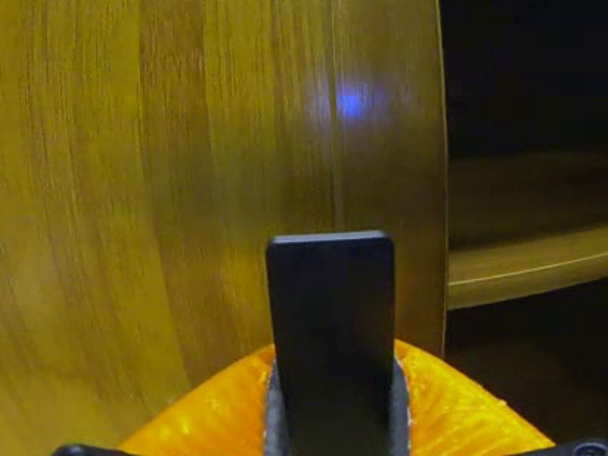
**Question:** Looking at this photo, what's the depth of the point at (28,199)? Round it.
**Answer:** The point at (28,199) sits about 5 in away.

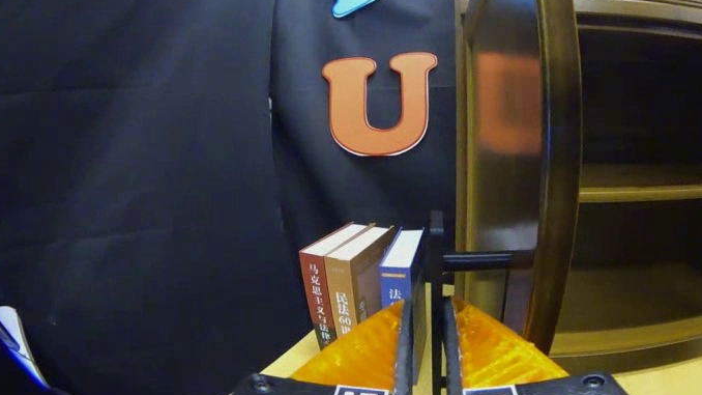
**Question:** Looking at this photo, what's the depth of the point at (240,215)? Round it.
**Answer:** The point at (240,215) sits about 30 in away.

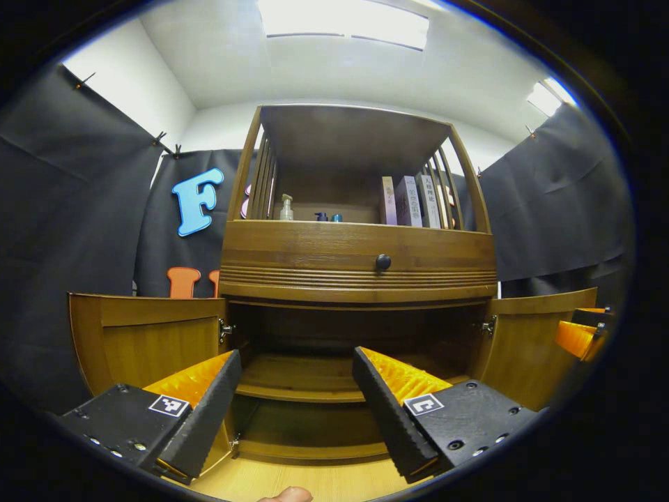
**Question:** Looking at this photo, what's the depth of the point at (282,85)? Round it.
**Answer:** The point at (282,85) sits about 53 in away.

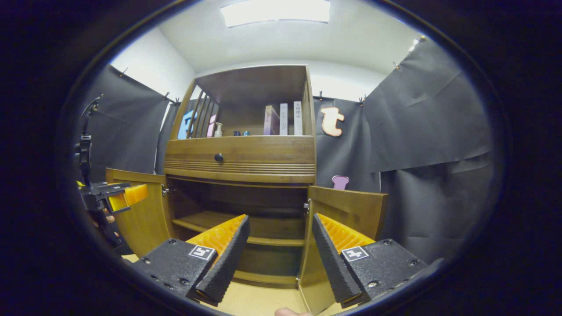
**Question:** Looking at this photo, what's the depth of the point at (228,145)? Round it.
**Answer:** The point at (228,145) sits about 16 in away.

